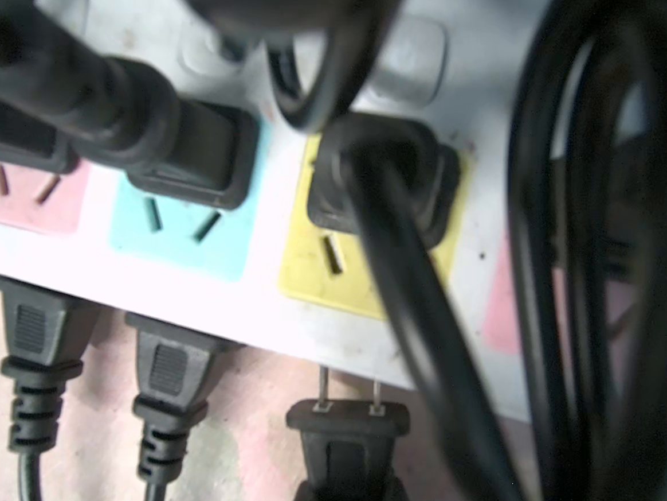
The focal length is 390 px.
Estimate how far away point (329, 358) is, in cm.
8.5
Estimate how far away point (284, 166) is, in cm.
8.4
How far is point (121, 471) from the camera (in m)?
0.121
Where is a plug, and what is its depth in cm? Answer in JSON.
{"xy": [176, 353], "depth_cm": 9.2}
